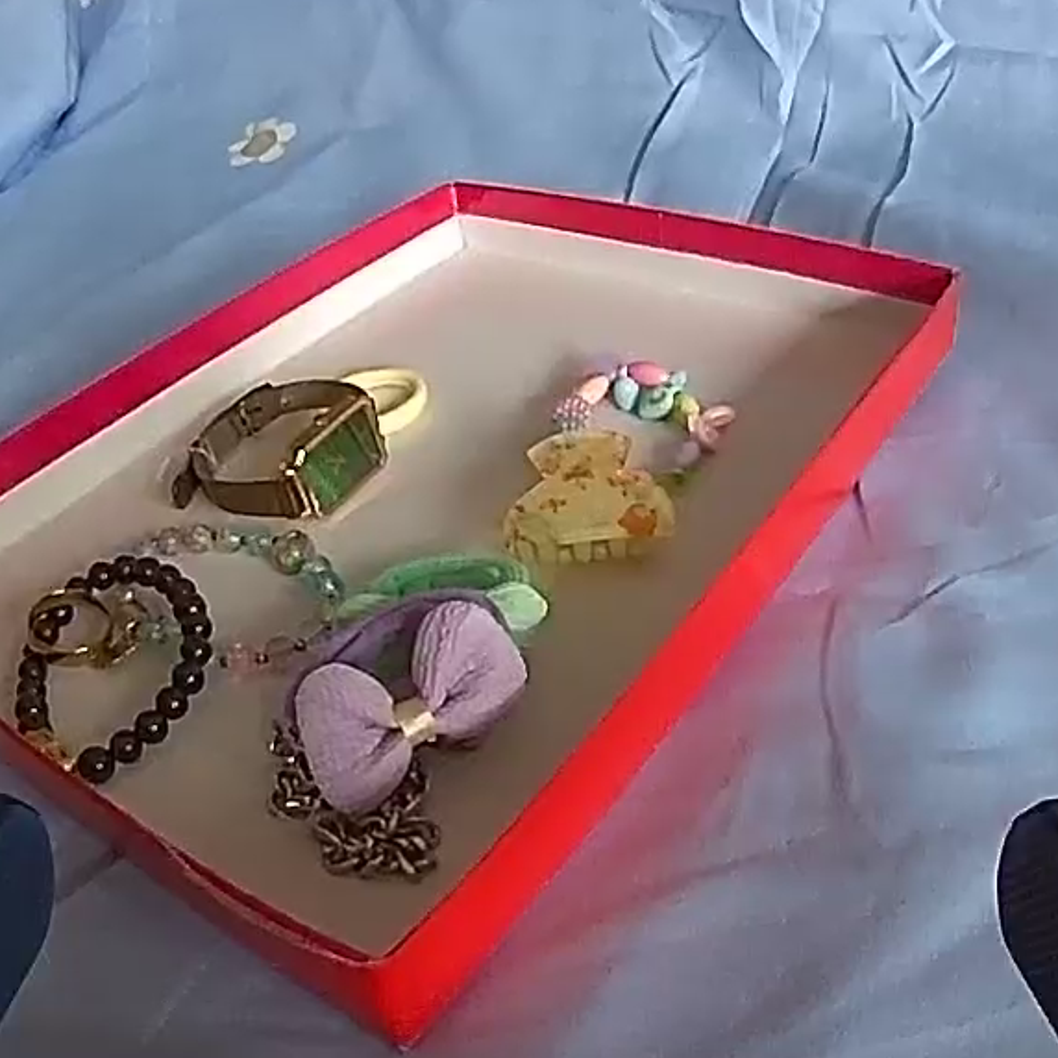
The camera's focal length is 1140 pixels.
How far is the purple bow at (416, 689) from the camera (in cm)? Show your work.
Physical size ~ 4.6 cm
Endpoints: (309, 760), (505, 631)
Size in the image = sqrt((505 - 309)**2 + (760 - 631)**2) = 235 px
Distance = focal length * physical size / size in the image = 1140 * 4.6 / 235 = 22.3 cm
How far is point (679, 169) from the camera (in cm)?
53.5
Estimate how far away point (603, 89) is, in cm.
57.7
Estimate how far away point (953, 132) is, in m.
0.495
